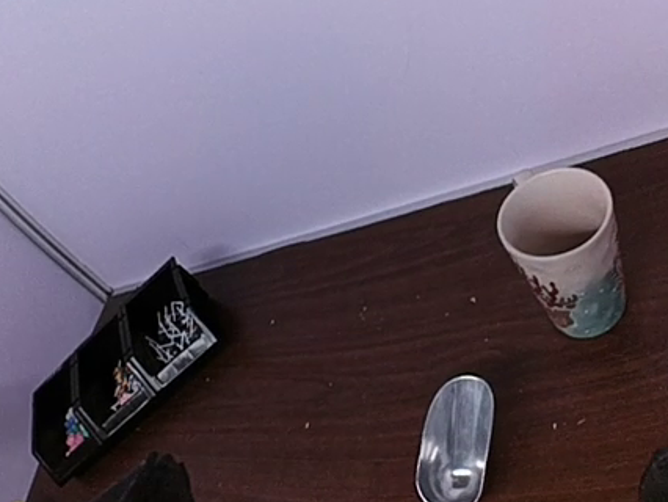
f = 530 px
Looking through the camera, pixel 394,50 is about 21.6 inches away.
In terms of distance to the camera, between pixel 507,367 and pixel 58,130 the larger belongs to pixel 58,130.
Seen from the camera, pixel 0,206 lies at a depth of 35.7 inches.
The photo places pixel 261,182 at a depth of 29.3 inches.
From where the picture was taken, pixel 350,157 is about 26.6 inches away.
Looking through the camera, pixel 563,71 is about 20.4 inches away.
